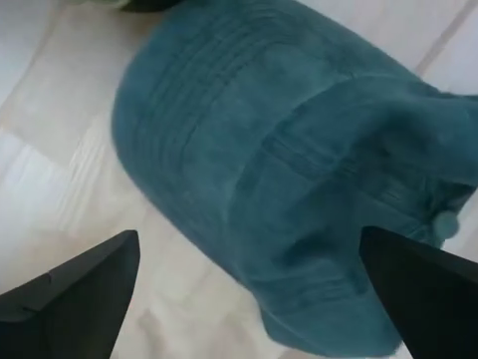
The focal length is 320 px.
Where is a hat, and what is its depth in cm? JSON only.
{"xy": [290, 144], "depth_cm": 14.0}
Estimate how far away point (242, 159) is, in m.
0.15
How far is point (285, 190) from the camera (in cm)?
14.5
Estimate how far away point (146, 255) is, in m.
0.21
